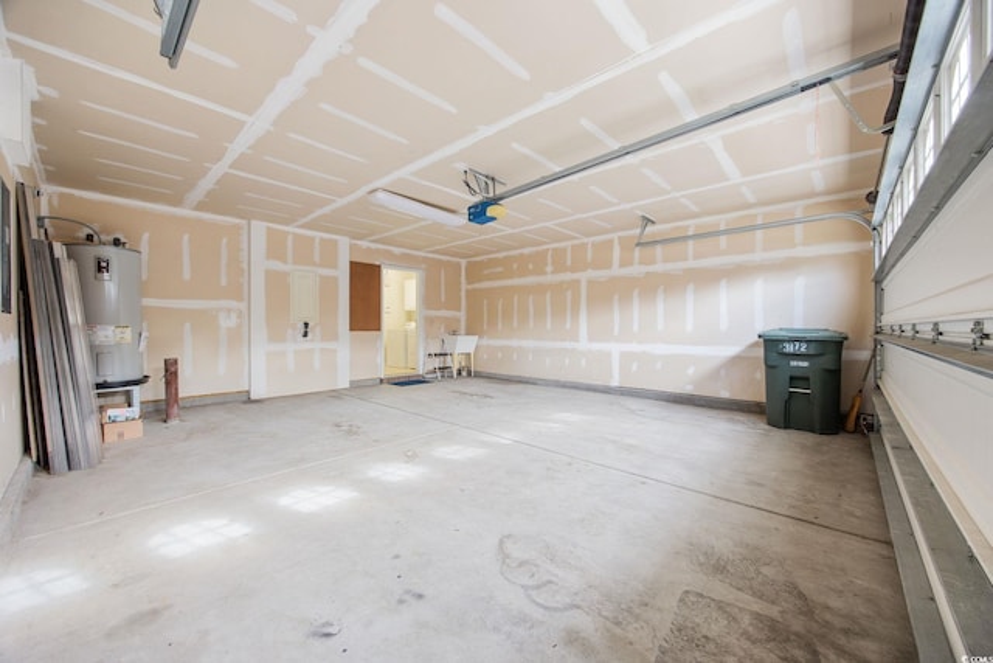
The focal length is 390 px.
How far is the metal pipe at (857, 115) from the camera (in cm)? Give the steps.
Edge pixels: (828, 84), (892, 128)
Actual size ≈ 43.0 cm
Apparent size = √((892 − 828)² + (128 − 84)²) = 78 px
Depth = focal length × actual size ÷ apparent size = 390 × 43.0 ÷ 78 = 215.0 cm
